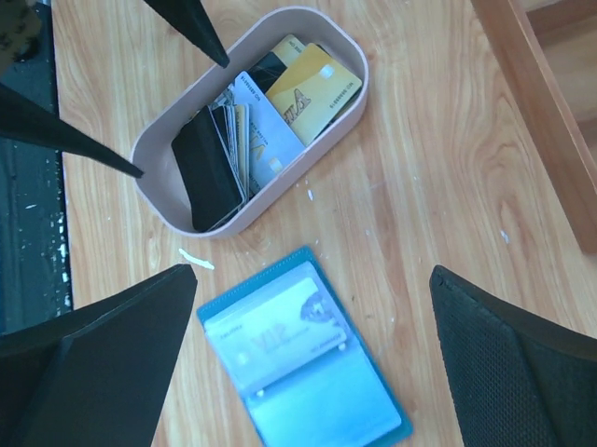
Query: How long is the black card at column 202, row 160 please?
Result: 8.5 cm
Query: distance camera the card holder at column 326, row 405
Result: 29.1 cm
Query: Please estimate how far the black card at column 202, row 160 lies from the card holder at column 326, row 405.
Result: 20.2 cm
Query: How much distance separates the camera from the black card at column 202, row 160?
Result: 30.0 cm
